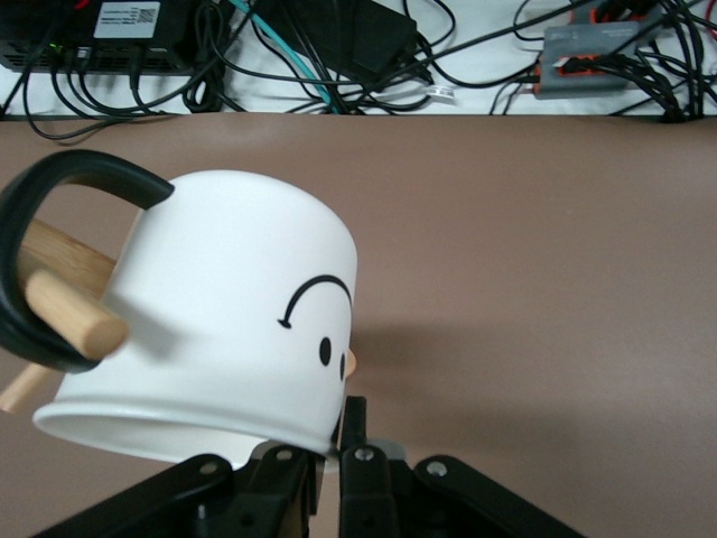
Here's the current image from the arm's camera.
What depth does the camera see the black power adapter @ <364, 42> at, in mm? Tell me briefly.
Its depth is about 492 millimeters.
